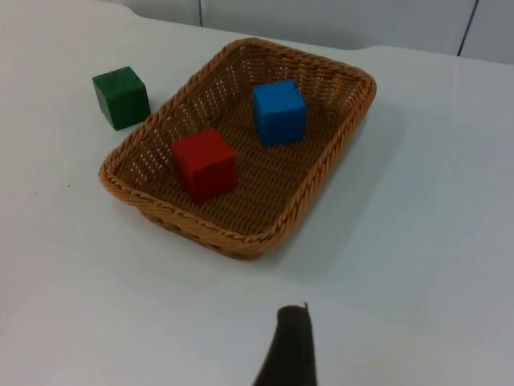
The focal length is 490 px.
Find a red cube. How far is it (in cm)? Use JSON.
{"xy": [205, 163], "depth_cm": 47.5}
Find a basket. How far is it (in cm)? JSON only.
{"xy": [201, 232], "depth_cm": 42.4}
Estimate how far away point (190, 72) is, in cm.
68.4
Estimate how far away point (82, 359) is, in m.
0.41
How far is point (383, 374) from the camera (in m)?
0.40
